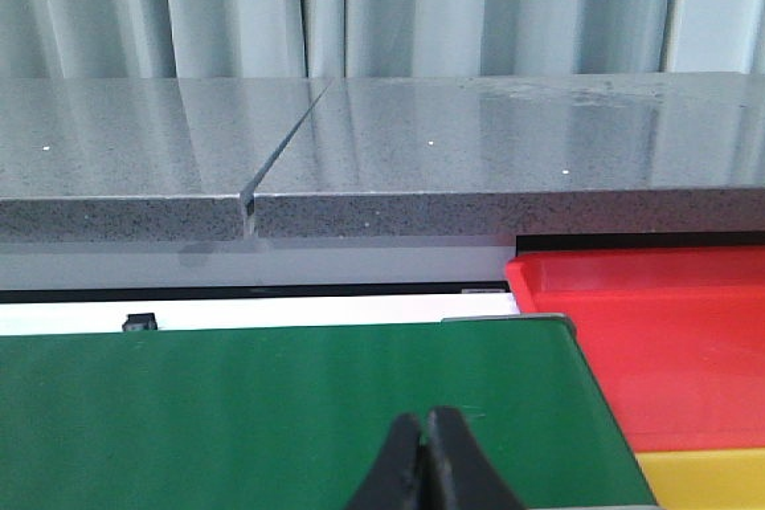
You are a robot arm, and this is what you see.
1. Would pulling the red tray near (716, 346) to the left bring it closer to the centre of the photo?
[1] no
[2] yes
[2]
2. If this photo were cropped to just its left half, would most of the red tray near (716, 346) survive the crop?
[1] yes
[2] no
[2]
